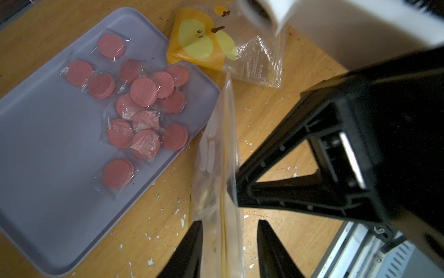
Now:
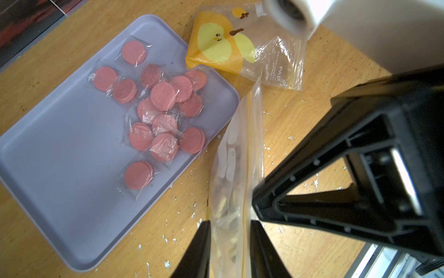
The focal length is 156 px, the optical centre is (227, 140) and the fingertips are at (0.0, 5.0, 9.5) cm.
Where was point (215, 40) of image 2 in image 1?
[196, 36]
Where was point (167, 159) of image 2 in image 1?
[149, 157]
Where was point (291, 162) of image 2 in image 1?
[262, 150]
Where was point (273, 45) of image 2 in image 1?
[254, 44]
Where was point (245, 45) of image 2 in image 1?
[226, 43]
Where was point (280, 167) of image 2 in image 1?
[252, 156]
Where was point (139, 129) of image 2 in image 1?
[118, 126]
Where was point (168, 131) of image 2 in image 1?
[150, 128]
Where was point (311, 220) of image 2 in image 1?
[280, 202]
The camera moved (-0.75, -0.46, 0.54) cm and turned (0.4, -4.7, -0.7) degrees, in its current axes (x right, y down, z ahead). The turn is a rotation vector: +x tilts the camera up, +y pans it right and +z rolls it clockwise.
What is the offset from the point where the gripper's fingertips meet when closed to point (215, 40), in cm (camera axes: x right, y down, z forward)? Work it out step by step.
Same point in image 1: (196, 36)
Lens distortion: small
Corrected for the turn = (196, 36) rotated by (-0.4, 4.7, 0.7) degrees = (210, 39)
Disparity in x = 210 − 215 = -5 px, too small to triangulate
Depth ≈ 25.2 cm
Right of the camera ≈ -2.0 cm
Down from the camera ≈ -15.2 cm
From the fingertips = (right, down, depth) − fingertips = (-2.0, -15.2, 25.2) − (0.0, 5.0, 9.5) = (-2.0, -20.2, 15.7) cm
Would closing now pinch that exact spot? no
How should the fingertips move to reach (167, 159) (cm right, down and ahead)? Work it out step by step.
Same point in image 1: (149, 157)
Lens distortion: small
Corrected for the turn = (149, 157) rotated by (-0.4, 4.7, 0.7) degrees = (164, 157)
Disparity in x = 164 − 167 = -3 px, too small to triangulate
Depth ≈ 26.7 cm
Right of the camera ≈ -10.3 cm
Down from the camera ≈ 3.1 cm
From the fingertips = (right, down, depth) − fingertips = (-10.3, 3.1, 26.7) − (0.0, 5.0, 9.5) = (-10.3, -1.9, 17.2) cm
Would closing now pinch that exact spot? no
